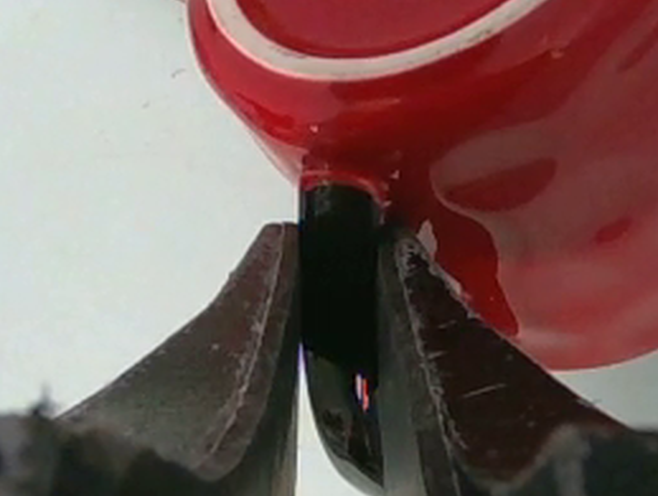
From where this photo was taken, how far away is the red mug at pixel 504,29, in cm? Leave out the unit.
12.1
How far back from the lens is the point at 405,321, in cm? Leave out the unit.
10.5
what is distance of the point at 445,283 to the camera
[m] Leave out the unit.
0.117
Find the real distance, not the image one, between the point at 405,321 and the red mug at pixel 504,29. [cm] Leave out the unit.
4.0
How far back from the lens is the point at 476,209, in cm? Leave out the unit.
14.0
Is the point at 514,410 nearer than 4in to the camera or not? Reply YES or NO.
YES
